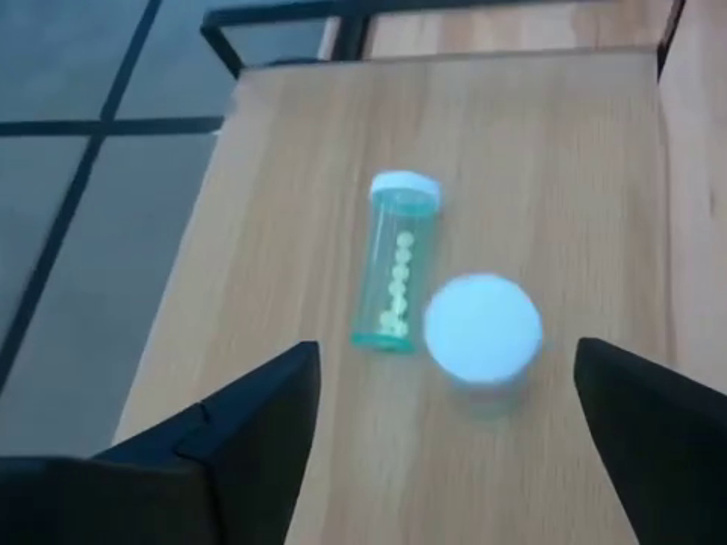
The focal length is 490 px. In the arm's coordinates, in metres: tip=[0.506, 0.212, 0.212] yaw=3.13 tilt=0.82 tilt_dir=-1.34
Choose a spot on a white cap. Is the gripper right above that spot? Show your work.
White cap: at (482, 320)
Spot straight below the gripper: (450, 367)
Error right in the image ≈ 0.008 m
Error up in the image ≈ 0.011 m
Image right, in the arm's axes = (cos(yaw), sin(yaw)) = (cos(3.13), sin(3.13)) = (-1.000, 0.012)
Image up, in the arm's axes = (-sin(yaw), cos(yaw)) = (-0.012, -1.000)
Move = error right × image right + error up × image up = 0.008 × (-1.000, 0.012) + 0.011 × (-0.012, -1.000) = (-0.008, -0.011) m
Target = tip + move = (0.506, 0.212) + (-0.008, -0.011) = (0.498, 0.201) m
Length of the move = √((-0.008)² + (-0.011)²) = 0.014 m
Lined up (within 0.02 m)? 0.014 < 0.02, so yes
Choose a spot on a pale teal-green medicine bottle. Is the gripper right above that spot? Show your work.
Pale teal-green medicine bottle: at (405, 191)
Spot straight below the gripper: (450, 367)
Error right in the image ≈ -0.019 m
Error up in the image ≈ 0.074 m
Image right, in the arm's axes = (cos(yaw), sin(yaw)) = (cos(3.13), sin(3.13)) = (-1.000, 0.012)
Image up, in the arm's axes = (-sin(yaw), cos(yaw)) = (-0.012, -1.000)
Move = error right × image right + error up × image up = -0.019 × (-1.000, 0.012) + 0.074 × (-0.012, -1.000) = (0.018, -0.074) m
Target = tip + move = (0.506, 0.212) + (0.018, -0.074) = (0.524, 0.138) m
Length of the move = √(0.018² + (-0.074)²) = 0.076 m
Lined up (within 0.02 m)? 0.076 ≥ 0.02, so no
